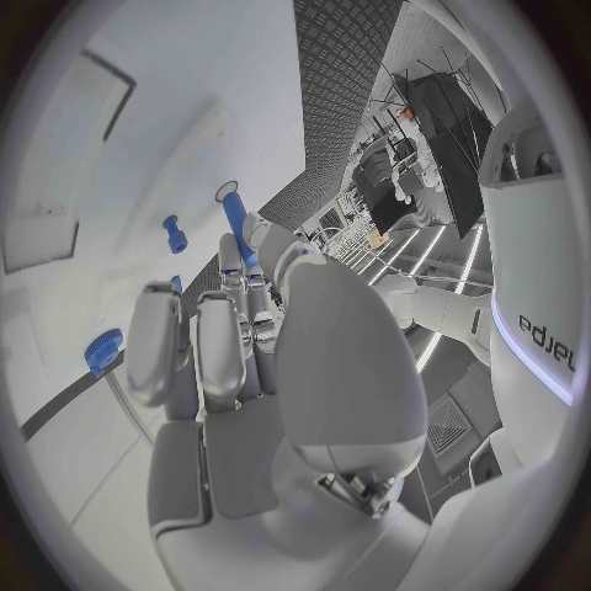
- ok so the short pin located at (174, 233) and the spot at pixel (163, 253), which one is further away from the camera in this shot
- the spot at pixel (163, 253)
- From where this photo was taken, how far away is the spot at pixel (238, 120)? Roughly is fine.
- About 7cm from the camera.
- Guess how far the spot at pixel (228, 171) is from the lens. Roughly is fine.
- Looks like 10cm.
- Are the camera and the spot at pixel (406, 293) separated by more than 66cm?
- no
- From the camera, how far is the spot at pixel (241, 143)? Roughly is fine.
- About 9cm.
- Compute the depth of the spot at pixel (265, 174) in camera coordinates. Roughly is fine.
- Its depth is about 14cm.
